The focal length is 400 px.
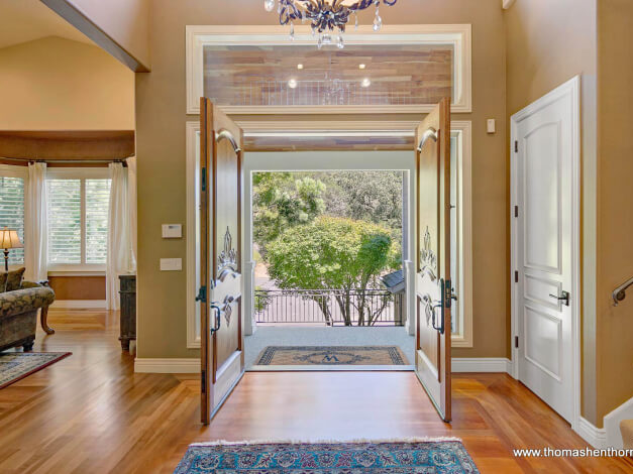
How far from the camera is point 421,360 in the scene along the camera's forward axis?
352 cm

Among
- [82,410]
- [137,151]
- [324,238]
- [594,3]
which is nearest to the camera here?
[594,3]

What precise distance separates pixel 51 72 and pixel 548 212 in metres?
6.98

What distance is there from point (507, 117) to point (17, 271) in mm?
5628

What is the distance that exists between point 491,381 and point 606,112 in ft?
7.64

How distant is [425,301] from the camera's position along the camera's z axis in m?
3.43

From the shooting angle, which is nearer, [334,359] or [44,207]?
[334,359]

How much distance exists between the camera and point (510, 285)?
11.7ft

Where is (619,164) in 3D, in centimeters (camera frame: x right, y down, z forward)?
(184, -44, 237)

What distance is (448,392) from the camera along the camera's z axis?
2748 millimetres

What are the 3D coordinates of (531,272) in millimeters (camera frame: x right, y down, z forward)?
(1773, 295, 3246)

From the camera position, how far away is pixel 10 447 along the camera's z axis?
2529 millimetres

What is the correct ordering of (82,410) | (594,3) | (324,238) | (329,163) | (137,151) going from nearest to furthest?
(594,3)
(82,410)
(137,151)
(329,163)
(324,238)

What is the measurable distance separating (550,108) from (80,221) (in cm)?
736

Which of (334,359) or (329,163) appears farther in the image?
(329,163)

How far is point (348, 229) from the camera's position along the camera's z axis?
9563 millimetres

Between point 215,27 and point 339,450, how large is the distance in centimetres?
364

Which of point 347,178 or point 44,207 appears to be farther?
point 347,178

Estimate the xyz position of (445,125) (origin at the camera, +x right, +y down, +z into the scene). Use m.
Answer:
(0.91, -0.78, 2.78)

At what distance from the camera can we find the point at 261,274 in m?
10.3

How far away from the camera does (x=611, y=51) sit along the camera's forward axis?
238cm

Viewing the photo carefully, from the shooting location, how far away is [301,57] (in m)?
3.87

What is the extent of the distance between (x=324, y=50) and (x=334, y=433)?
10.9 feet
